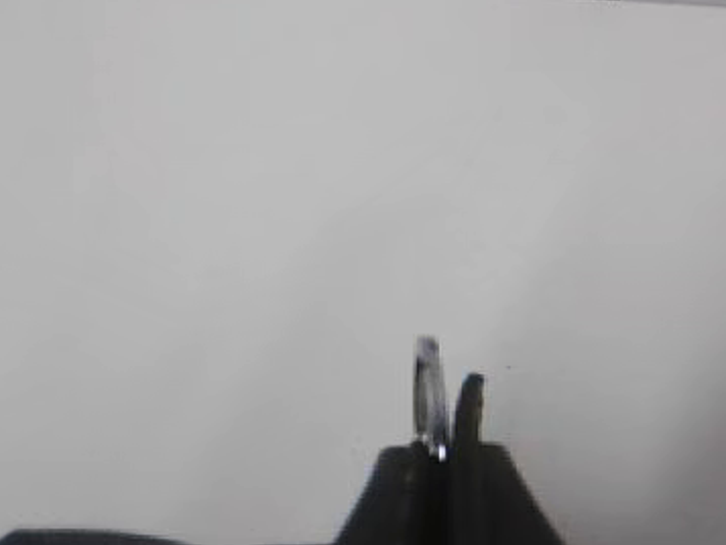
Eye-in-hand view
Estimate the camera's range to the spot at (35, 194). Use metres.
approximately 0.476 metres
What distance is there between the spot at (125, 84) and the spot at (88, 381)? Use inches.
approximately 6.2 inches
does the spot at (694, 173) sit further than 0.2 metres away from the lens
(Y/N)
Y
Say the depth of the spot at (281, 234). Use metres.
approximately 0.397 metres
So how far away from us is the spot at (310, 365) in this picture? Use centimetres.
approximately 36.0 centimetres
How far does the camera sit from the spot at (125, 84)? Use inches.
approximately 19.3 inches
